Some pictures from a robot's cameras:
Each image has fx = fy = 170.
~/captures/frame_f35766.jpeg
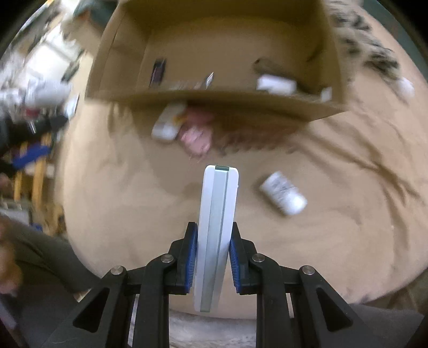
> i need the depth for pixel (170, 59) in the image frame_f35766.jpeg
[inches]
7.9 in
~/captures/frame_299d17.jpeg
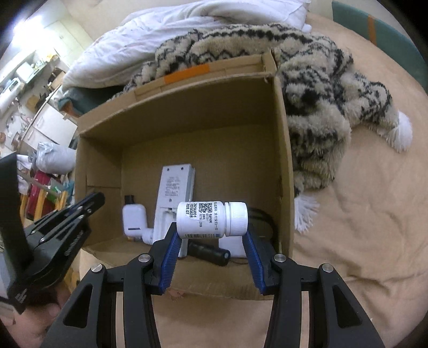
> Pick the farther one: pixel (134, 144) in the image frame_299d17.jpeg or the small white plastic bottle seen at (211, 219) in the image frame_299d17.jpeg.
pixel (134, 144) in the image frame_299d17.jpeg
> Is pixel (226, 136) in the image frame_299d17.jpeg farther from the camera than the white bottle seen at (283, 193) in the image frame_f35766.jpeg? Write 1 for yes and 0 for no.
1
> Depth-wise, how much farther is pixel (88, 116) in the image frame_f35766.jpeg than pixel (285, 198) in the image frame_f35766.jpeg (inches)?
1.3 in
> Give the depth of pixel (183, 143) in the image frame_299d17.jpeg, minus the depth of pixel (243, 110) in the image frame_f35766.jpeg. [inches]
1.3 in
